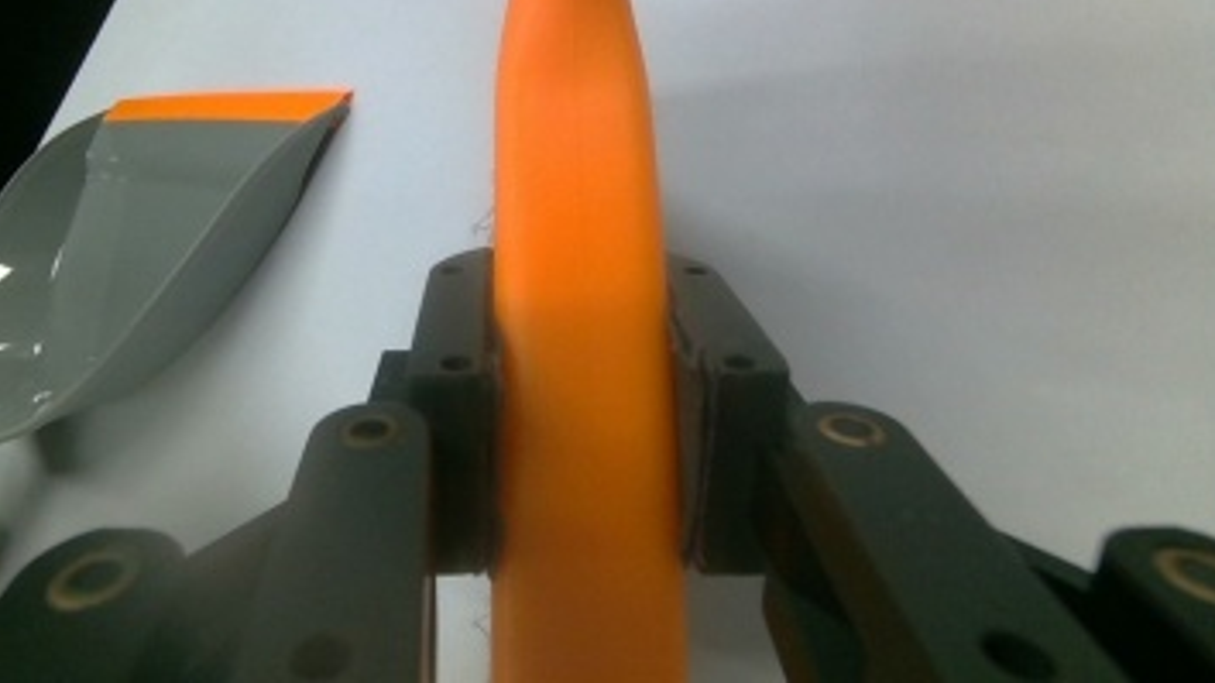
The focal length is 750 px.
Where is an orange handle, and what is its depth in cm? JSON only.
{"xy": [588, 571], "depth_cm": 7.5}
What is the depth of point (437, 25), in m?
0.237
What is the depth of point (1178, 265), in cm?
10.7
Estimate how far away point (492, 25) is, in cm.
22.1
